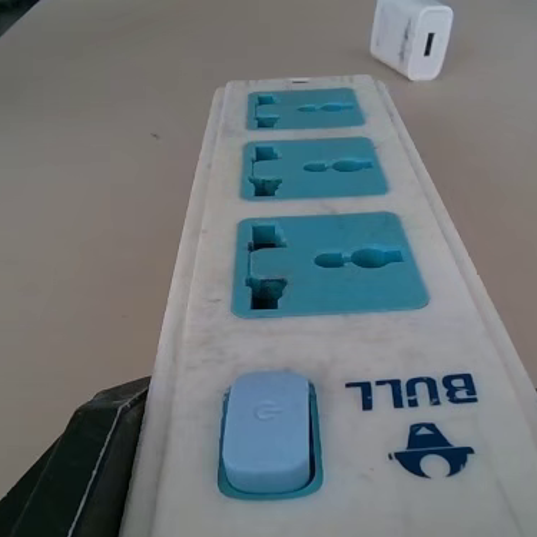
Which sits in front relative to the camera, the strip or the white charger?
The strip
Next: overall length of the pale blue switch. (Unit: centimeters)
1.7 centimetres
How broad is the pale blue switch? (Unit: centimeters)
1.1 centimetres
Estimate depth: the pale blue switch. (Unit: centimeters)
7.0 centimetres
